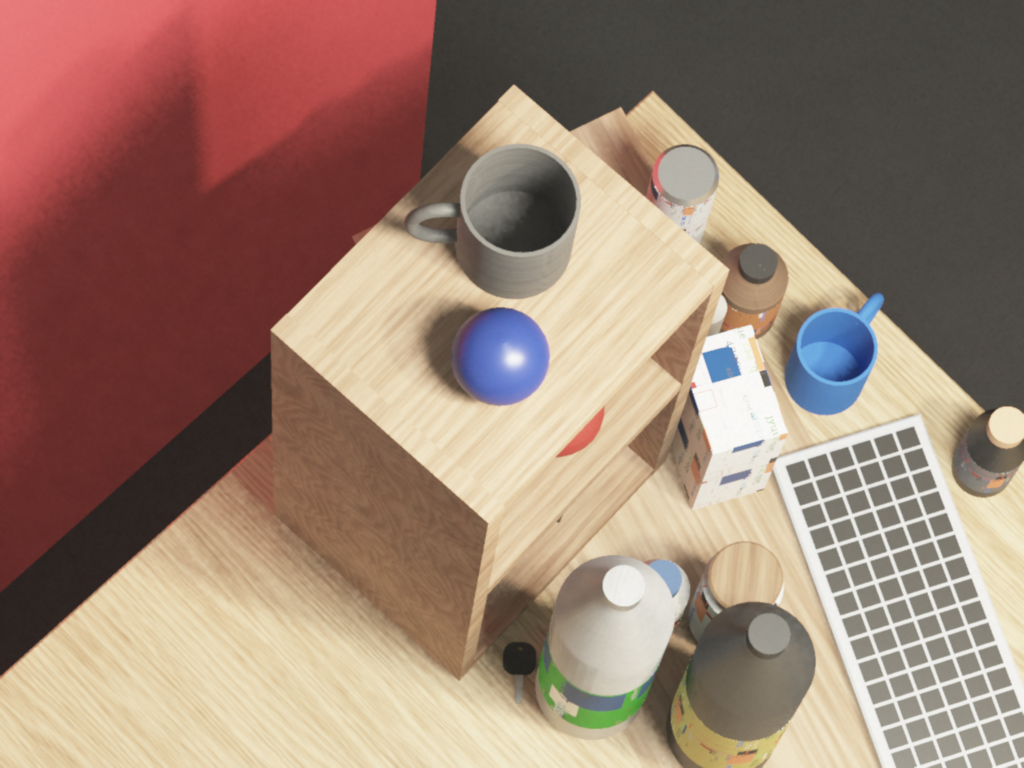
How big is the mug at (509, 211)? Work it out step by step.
Physical span ≈ 10.5 cm
Opposite edges: (464, 271), (554, 154)
Span in the image = √((554 - 464)² + (271 - 154)²) = 148 px
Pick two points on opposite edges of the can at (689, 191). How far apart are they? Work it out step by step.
Physical span ≈ 5.2 cm
Opposite edges: (650, 180), (713, 199)
Span in the image = √((713 - 650)² + (199 - 180)²) = 66 px
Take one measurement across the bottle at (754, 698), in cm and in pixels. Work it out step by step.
Physical span ≈ 8.5 cm
Opposite edges: (688, 665), (792, 717)
Span in the image = √((792 - 688)² + (717 - 665)²) = 116 px
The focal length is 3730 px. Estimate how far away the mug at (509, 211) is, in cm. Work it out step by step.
Depth = focal length · physical span / span in the image = 3730 · 10.5 / 148 = 264.6 cm
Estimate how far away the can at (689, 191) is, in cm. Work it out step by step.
Depth = focal length · physical span / span in the image = 3730 · 5.2 / 66 = 293.9 cm
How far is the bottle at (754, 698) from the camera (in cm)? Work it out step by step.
Depth = focal length · physical span / span in the image = 3730 · 8.5 / 116 = 273.3 cm
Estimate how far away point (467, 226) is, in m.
2.478
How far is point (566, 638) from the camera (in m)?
2.715
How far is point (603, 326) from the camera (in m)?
2.552
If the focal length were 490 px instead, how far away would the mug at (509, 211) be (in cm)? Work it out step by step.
Depth = focal length · physical span / span in the image = 490 · 10.5 / 148 = 34.8 cm
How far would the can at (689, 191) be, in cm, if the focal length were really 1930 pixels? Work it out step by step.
Depth = focal length · physical span / span in the image = 1930 · 5.2 / 66 = 152.1 cm
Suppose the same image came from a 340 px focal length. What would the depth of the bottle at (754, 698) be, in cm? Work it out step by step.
Depth = focal length · physical span / span in the image = 340 · 8.5 / 116 = 24.9 cm
